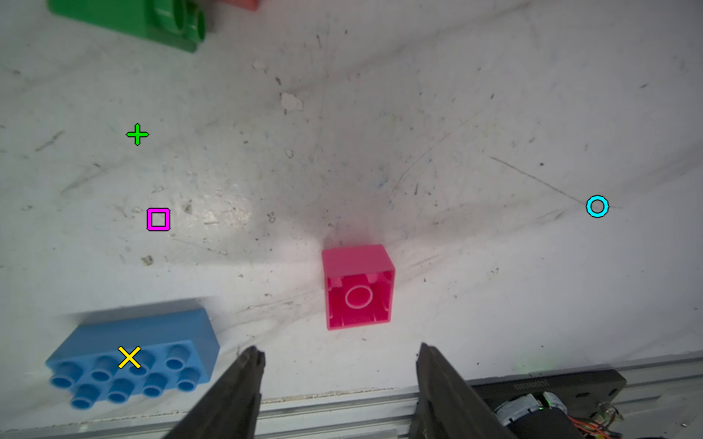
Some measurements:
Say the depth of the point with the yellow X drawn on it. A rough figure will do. It's 5 inches away.
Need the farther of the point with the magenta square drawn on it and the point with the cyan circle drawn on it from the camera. The point with the cyan circle drawn on it, by depth.
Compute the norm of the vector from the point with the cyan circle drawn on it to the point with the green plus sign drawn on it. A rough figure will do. My estimate is 9 inches.
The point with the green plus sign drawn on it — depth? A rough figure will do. The depth is 4 inches.
